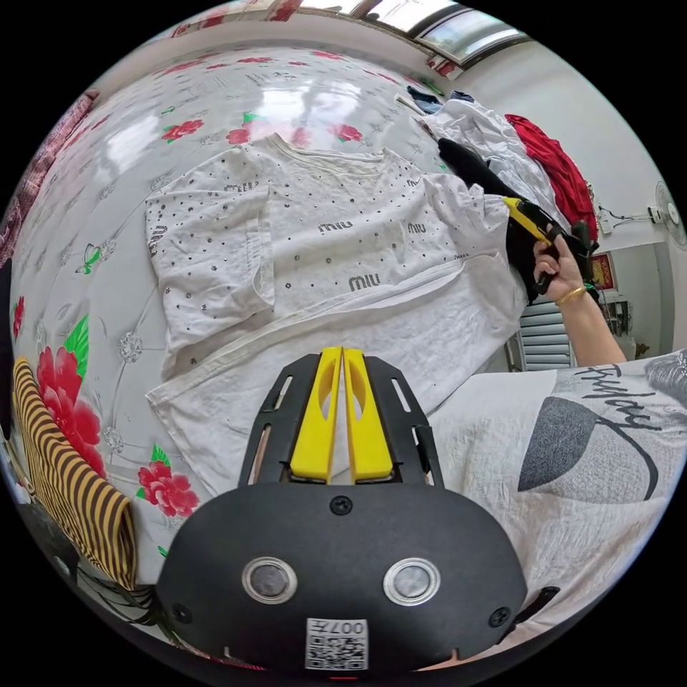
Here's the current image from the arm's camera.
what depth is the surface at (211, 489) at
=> 150 mm
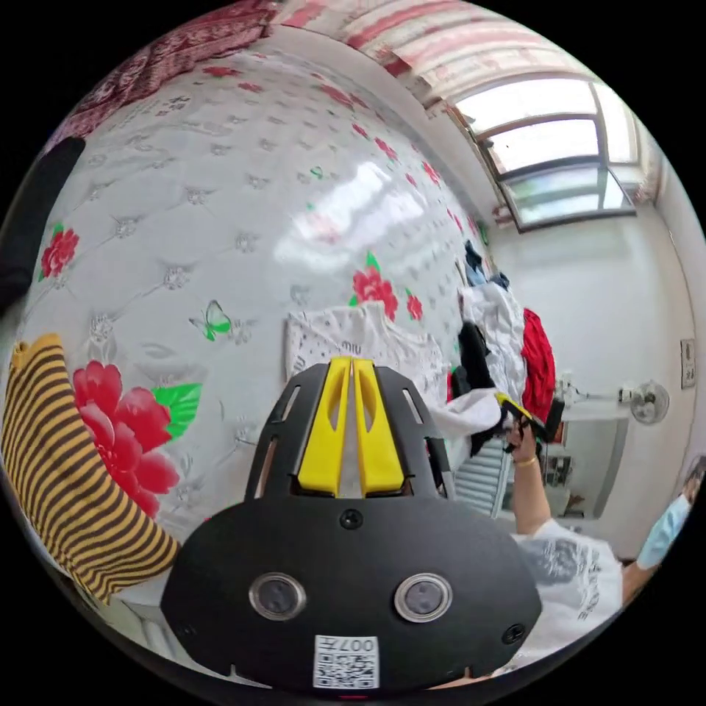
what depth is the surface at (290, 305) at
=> 283 mm
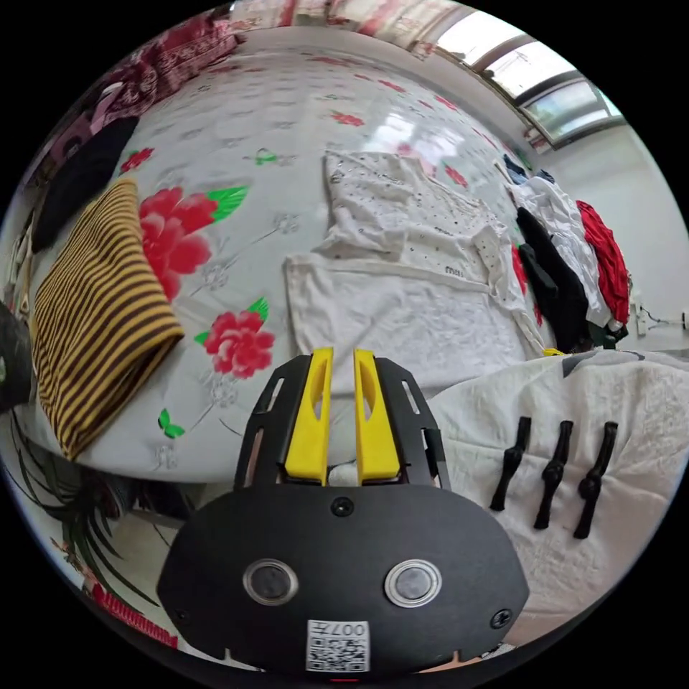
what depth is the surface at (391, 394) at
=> 88 mm
